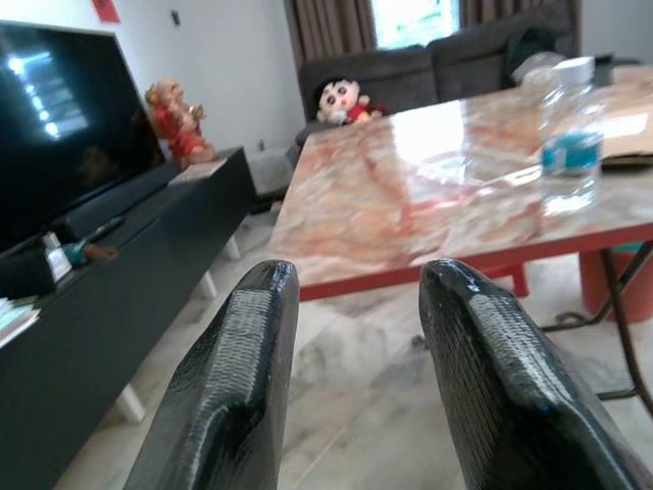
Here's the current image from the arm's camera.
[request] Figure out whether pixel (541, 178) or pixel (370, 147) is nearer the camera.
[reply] pixel (541, 178)
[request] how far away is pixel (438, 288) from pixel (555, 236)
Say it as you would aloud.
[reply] three hundred nineteen millimetres
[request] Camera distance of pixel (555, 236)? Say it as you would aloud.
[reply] three hundred fifty-four millimetres
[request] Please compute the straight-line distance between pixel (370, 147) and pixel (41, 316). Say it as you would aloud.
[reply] seven hundred seventy-seven millimetres
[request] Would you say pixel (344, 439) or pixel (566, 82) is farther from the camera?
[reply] pixel (344, 439)
